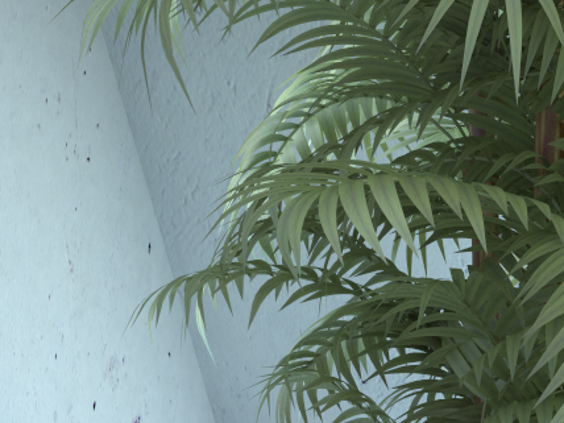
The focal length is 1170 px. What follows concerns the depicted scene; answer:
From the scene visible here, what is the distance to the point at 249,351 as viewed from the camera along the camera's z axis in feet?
8.66

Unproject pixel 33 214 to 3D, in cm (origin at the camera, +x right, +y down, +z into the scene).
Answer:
(-45, 1, 212)

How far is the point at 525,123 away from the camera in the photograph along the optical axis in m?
1.16

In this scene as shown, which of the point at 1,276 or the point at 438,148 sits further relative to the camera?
the point at 1,276

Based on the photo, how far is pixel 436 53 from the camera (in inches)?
45.0

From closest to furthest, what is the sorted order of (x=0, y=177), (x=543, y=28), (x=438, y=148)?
(x=543, y=28) < (x=438, y=148) < (x=0, y=177)

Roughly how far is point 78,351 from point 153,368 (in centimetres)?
30

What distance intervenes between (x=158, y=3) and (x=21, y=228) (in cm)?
50

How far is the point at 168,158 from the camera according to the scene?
243cm

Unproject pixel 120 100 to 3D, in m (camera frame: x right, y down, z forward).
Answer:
(-0.32, -0.22, 2.39)

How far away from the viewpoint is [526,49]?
1100mm

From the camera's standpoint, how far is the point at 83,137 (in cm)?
227

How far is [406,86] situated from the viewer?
47.0 inches

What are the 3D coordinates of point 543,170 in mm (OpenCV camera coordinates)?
(256, -40, 1138)

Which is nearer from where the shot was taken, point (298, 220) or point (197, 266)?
point (298, 220)

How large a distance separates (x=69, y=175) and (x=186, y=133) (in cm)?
28

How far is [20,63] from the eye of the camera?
2.09 metres

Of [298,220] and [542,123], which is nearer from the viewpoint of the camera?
[298,220]

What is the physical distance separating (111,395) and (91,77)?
2.09 ft

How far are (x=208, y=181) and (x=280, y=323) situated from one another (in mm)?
367

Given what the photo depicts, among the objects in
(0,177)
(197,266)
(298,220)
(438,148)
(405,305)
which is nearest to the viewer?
(298,220)

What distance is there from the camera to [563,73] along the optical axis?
36.1 inches

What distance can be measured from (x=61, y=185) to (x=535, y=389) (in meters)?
1.33
